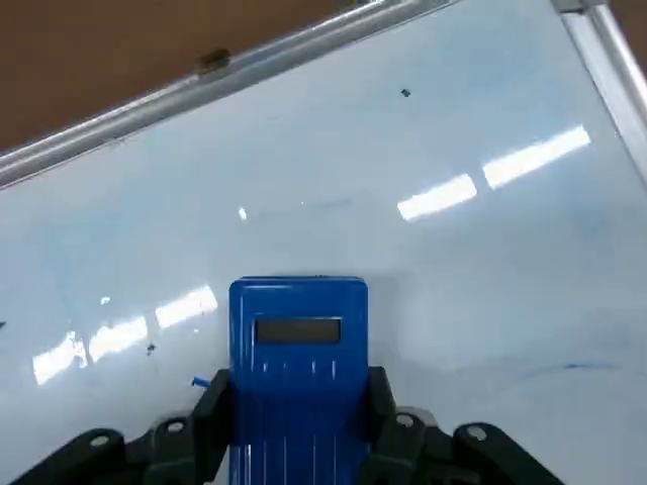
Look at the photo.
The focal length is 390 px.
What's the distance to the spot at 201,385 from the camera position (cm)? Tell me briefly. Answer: 17.8 cm or so.
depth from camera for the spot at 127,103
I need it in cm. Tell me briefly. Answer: I'd say 19.7 cm.
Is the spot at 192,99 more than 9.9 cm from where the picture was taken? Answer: Yes
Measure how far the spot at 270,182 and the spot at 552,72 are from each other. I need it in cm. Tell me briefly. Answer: Around 13.6 cm, point to point.
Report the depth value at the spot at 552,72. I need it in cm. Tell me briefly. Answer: 17.3 cm or so.
